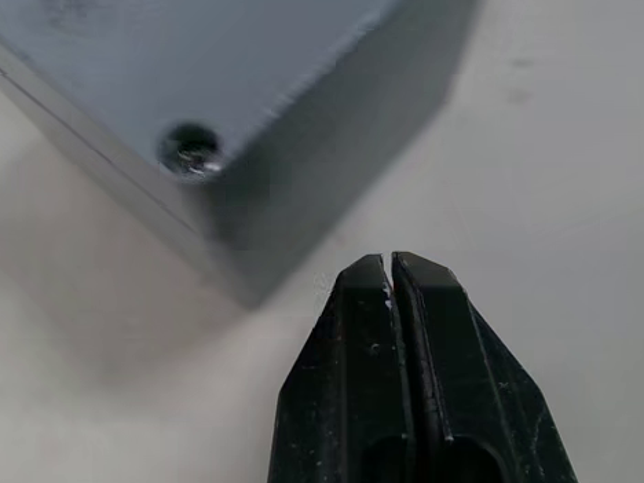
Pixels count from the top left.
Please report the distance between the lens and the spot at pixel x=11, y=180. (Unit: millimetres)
126
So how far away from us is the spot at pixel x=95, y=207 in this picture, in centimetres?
12.3
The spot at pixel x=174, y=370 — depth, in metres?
0.111
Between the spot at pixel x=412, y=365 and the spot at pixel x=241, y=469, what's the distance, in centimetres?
5.1
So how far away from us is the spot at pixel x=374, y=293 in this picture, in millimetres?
76
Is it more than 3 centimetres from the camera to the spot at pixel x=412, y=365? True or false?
true
